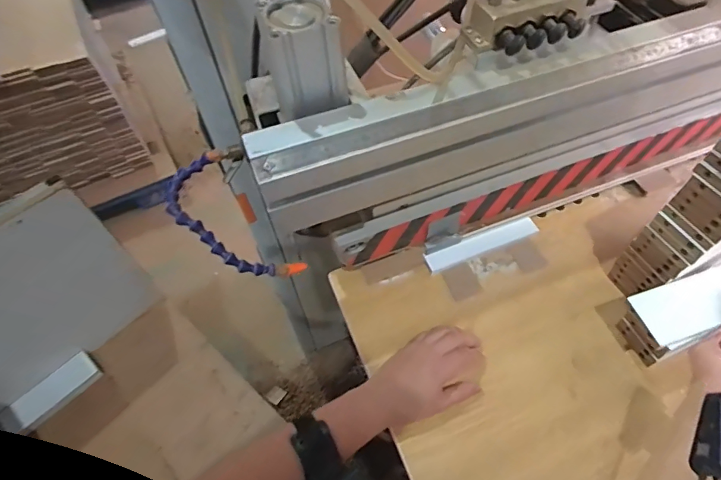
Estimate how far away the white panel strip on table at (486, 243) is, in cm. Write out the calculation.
Opposite edges: (425, 261), (531, 219)
True span ≈ 15.7 cm
Span in the image = √((531 - 425)² + (261 - 219)²) = 114 px
Focal length ≈ 460 px
Distance from the camera = focal length × true span / span in the image = 460 × 15.7 / 114 = 63.4 cm
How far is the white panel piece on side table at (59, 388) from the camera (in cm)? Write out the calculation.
Opposite edges: (4, 429), (94, 360)
True span ≈ 21.4 cm
Span in the image = √((94 - 4)² + (429 - 360)²) = 113 px
Distance from the camera = focal length × true span / span in the image = 460 × 21.4 / 113 = 87.1 cm
